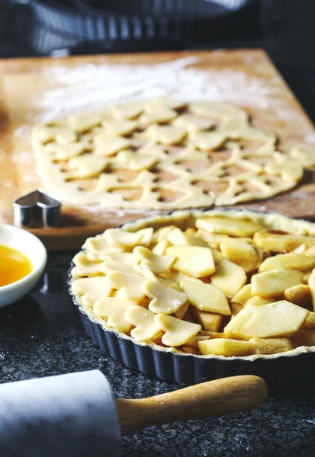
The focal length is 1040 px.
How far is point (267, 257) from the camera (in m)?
0.830
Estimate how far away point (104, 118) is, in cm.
114.9
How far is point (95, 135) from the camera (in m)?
1.107
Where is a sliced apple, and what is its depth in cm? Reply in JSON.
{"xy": [267, 321], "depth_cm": 74.8}
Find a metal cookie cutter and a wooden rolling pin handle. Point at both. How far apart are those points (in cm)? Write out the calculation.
Metal cookie cutter: pixel (36, 210), depth ≈ 92.5 cm
Wooden rolling pin handle: pixel (192, 403), depth ≈ 68.4 cm
Gap across the image ≈ 18.5 cm
Depth gap = 92.5 − 68.4 = 24.1 cm
Straight-line distance = √(gap across the image² + depth gap²) = √(18.5² + 24.1²) = 30.4 cm
